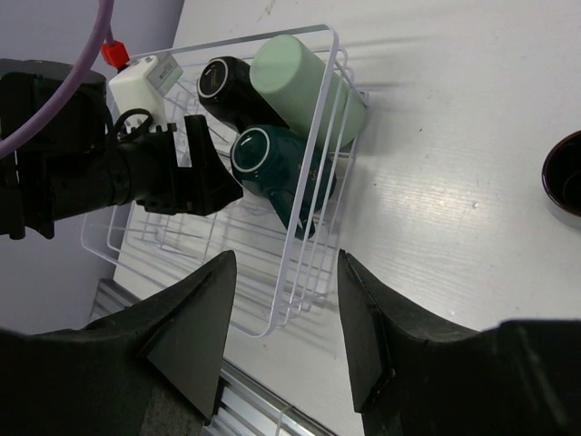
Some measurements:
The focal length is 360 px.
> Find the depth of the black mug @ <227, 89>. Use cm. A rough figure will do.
39 centimeters
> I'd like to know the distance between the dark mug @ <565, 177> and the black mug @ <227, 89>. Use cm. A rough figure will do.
33 centimeters
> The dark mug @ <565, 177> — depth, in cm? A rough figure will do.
29 centimeters
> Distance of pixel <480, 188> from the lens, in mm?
344 millimeters
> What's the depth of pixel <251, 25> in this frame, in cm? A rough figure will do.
57 centimeters
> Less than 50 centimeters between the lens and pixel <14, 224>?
yes
